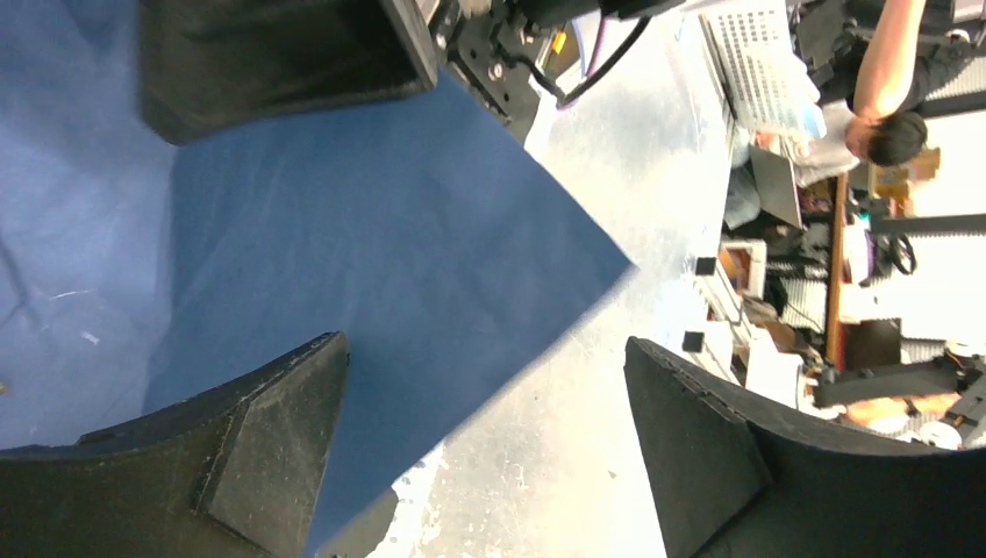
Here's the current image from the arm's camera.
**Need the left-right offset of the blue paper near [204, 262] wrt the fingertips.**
Maybe 10.9 centimeters to the left.

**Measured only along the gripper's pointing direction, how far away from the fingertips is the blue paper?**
Around 4.9 centimeters forward.

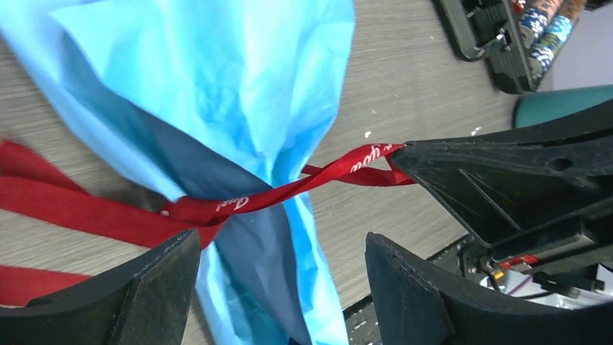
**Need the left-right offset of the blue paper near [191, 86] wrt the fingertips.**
Maybe 5.5 centimeters to the left.

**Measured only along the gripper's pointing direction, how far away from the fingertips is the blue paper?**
Around 10.4 centimeters forward.

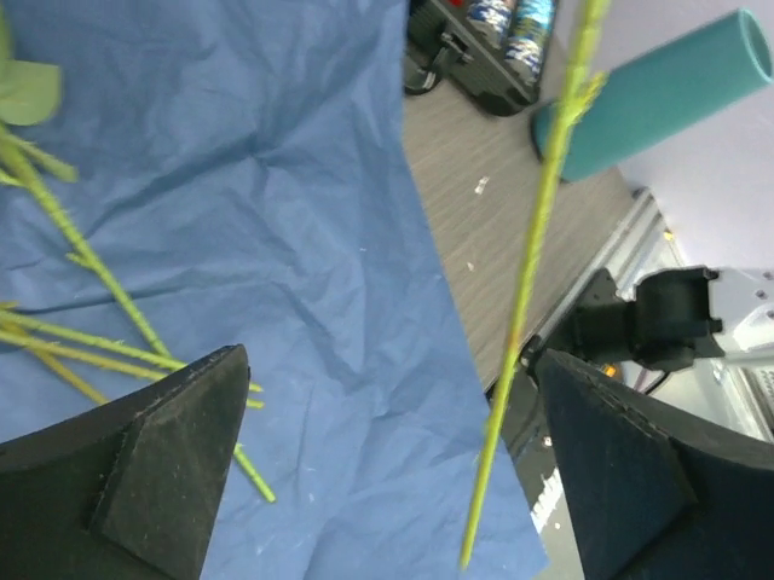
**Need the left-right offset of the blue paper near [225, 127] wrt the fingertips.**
Maybe 10.6 centimeters to the left.

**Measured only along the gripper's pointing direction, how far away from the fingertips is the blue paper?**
Around 20.6 centimeters forward.

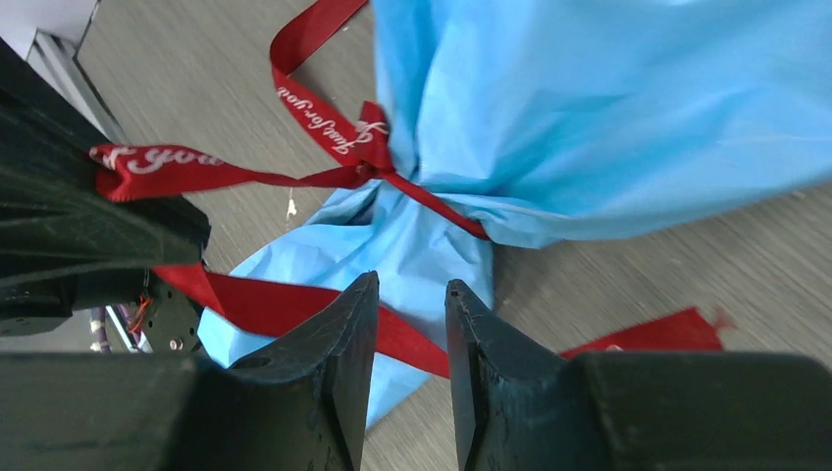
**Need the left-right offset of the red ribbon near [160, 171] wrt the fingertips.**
Maybe 6.8 centimeters to the left.

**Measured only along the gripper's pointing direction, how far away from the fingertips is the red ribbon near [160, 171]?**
Around 0.5 centimeters forward.

